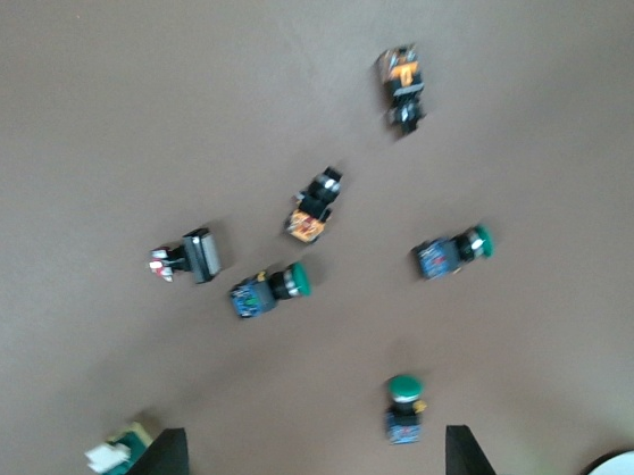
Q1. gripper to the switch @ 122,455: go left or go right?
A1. left

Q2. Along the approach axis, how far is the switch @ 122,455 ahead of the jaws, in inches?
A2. 11.0 inches

